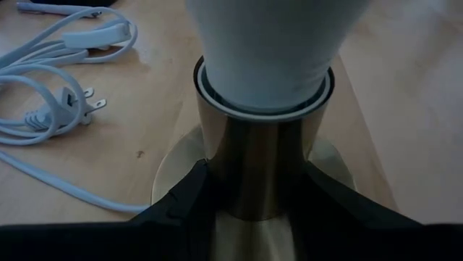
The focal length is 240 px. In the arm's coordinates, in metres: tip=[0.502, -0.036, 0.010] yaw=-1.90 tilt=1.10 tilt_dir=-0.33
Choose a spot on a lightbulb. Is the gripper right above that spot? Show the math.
Lightbulb: pixel (269, 50)
Going straight down, the gripper lands at: (253, 189)
Gap right in the image ≈ -0.001 m
Gap up in the image ≈ -0.015 m, after correcting for the viewing angle (in raw pixels, the point is above the landing spot)
Image right, in the arm's axes = (cos(yaw), sin(yaw)) = (cos(-1.90), sin(-1.90)) = (-0.323, -0.946)
Image up, in the arm's axes = (-sin(yaw), cos(yaw)) = (0.946, -0.323)
Move = gap right × image right + gap up × image up = -0.001 × (-0.323, -0.946) + (-0.015) × (0.946, -0.323) = (-0.014, 0.006) m
New position = tip + move = (0.502, -0.036) + (-0.014, 0.006) = (0.488, -0.030) m
Distance to move = √((-0.014)² + 0.006²) = 0.015 m
Lined up (within 0.02 m)? 0.015 < 0.02, so yes
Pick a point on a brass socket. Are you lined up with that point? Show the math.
Brass socket: pixel (262, 167)
Going straight down, the gripper lands at: (253, 189)
Gap right in the image ≈ 0.000 m
Gap up in the image ≈ -0.020 m, after correcting for the viewing angle (in raw pixels, the point is above the landing spot)
Image right, in the arm's axes = (cos(yaw), sin(yaw)) = (cos(-1.90), sin(-1.90)) = (-0.323, -0.946)
Image up, in the arm's axes = (-sin(yaw), cos(yaw)) = (0.946, -0.323)
Move = gap right × image right + gap up × image up = 0.000 × (-0.323, -0.946) + (-0.020) × (0.946, -0.323) = (-0.019, 0.006) m
New position = tip + move = (0.502, -0.036) + (-0.019, 0.006) = (0.483, -0.030) m
Distance to move = √((-0.019)² + 0.006²) = 0.01992 m
Lined up (within 0.02 m)? 0.01992 < 0.02, so yes
